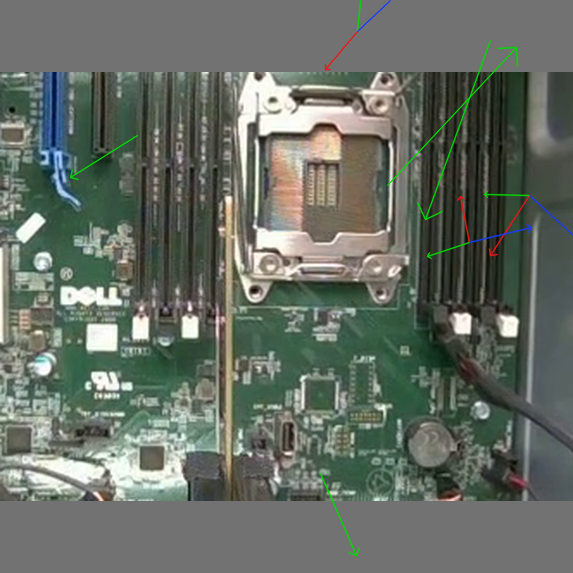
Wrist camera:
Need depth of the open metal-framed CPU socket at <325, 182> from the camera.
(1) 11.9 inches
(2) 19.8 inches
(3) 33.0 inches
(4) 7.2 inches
1
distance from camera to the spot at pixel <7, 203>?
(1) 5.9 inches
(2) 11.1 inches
2
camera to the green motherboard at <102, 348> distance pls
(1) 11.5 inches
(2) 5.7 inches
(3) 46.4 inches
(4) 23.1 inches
1
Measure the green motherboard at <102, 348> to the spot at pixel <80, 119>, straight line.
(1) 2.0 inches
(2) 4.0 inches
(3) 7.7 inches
2
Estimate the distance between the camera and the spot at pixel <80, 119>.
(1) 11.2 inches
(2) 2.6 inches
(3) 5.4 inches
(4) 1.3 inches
1
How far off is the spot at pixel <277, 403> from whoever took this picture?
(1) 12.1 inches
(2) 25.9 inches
1
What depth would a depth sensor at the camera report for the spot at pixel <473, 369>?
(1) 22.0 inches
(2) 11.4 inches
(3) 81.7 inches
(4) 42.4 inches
2
